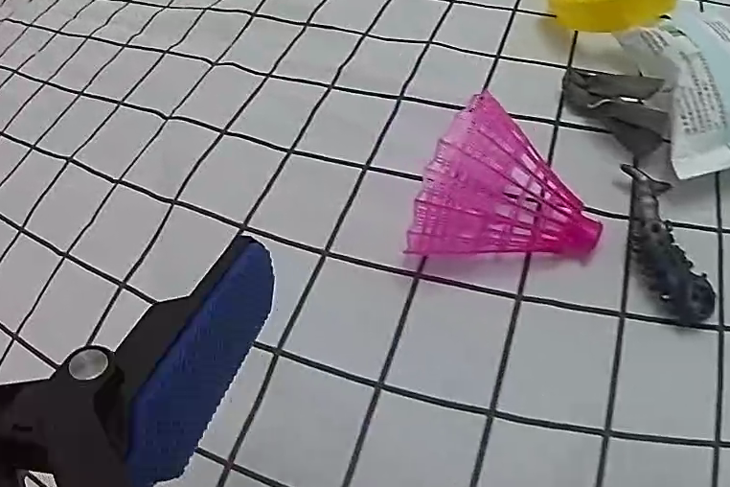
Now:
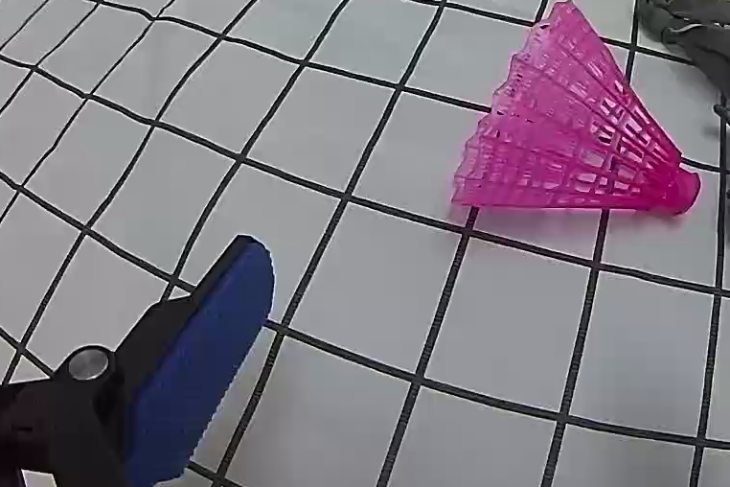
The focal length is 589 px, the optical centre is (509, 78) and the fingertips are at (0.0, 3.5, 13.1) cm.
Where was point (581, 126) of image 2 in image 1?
[499, 189]
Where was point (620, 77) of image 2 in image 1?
[530, 149]
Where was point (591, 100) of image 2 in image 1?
[502, 168]
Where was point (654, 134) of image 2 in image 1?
[557, 192]
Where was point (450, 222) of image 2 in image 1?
[405, 269]
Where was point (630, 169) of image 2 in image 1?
[542, 220]
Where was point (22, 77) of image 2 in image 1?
[59, 166]
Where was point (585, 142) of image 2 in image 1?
[504, 201]
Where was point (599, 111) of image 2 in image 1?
[510, 177]
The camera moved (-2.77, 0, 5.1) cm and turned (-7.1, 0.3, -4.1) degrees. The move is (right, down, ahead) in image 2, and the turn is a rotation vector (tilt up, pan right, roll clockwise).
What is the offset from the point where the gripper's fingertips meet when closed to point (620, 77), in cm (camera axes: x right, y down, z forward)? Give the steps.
Same point in image 1: (530, 149)
Lens distortion: small
With the camera's turn undone = (530, 149) rotated by (7.1, -0.3, 4.1) degrees = (524, 77)
Shift in x = 524 − 620 = -96 px
Pixels from centre = 524 − 509 = 15 px
Depth = (focal length × move right − pixels from centre × move ahead) / shift = (589 × (-2.77) − 15 × 5.1) / (-96) = (-1631.53 − 76.5) / (-96) = -1708.03 / (-96) = 17.8 cm
Right of the camera = (x − centre x) × depth / focal length = (620 − 509) × 17.8 / 589 = 3.4 cm
Down from the camera = (y − centre y) × depth / focal length = (77 − 78) × 17.8 / 589 = 0.0 cm
From the fingertips = (right, down, depth) − fingertips = (3.4, 0.0, 17.8) − (0.0, 3.5, 13.1) = (3.4, -3.5, 4.7) cm
Would closing now pinch that exact spot? no
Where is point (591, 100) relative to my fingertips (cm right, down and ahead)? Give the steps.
Same point in image 1: (502, 168)
Lens distortion: small
With the camera's turn undone = (502, 168) rotated by (7.1, -0.3, 4.1) degrees = (495, 94)
Shift in x = 495 − 591 = -96 px
Pixels from centre = 495 − 509 = -14 px
Depth = (focal length × move right − pixels from centre × move ahead) / shift = (589 × (-2.77) − (-14) × 5.1) / (-96) = (-1631.53 − (-71.4)) / (-96) = -1560.13 / (-96) = 16.3 cm
Right of the camera = (x − centre x) × depth / focal length = (591 − 509) × 16.3 / 589 = 2.3 cm
Down from the camera = (y − centre y) × depth / focal length = (100 − 78) × 16.3 / 589 = 0.6 cm
From the fingertips = (right, down, depth) − fingertips = (2.3, 0.6, 16.3) − (0.0, 3.5, 13.1) = (2.3, -2.9, 3.2) cm
Would closing now pinch that exact spot? no
